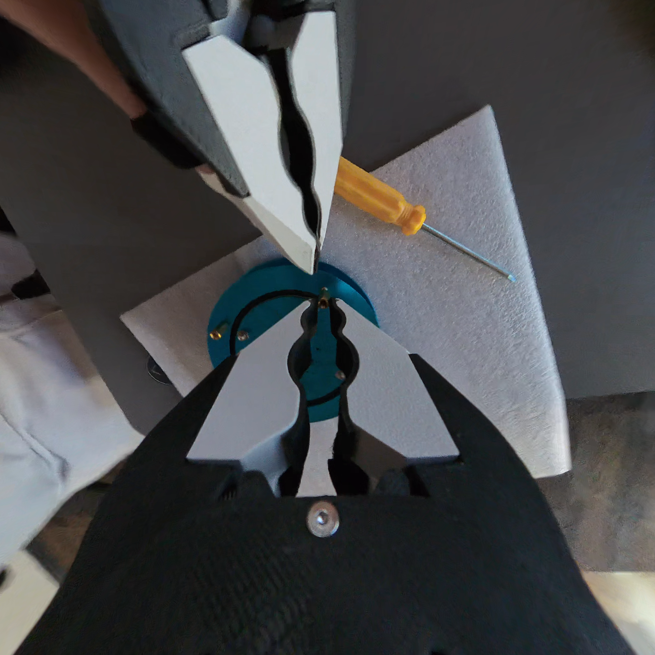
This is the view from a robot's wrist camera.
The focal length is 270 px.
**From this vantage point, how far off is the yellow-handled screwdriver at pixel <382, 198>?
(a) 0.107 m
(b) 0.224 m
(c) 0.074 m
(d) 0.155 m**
d

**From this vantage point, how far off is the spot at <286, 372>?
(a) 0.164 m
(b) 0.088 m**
b

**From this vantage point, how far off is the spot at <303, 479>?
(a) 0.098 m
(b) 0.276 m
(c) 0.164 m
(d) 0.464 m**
b

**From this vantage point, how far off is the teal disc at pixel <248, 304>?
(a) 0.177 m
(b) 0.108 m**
a

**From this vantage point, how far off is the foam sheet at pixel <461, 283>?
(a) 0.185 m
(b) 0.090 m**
a

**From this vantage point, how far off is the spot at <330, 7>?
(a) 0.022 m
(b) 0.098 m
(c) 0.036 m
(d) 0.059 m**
b

